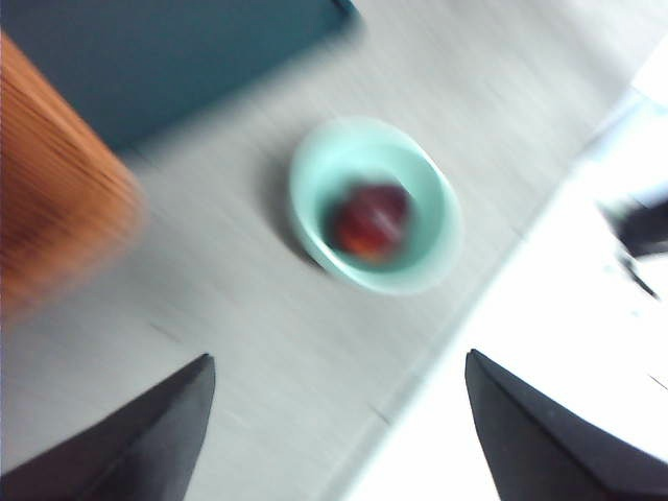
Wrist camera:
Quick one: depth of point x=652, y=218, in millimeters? Around 456 millimeters.
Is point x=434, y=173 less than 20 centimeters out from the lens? Nope.
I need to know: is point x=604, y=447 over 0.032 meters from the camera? Yep.
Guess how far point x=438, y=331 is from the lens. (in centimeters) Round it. Around 38 centimeters.
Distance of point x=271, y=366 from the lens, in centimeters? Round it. Around 32 centimeters.
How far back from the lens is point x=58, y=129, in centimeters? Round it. Around 25 centimeters.
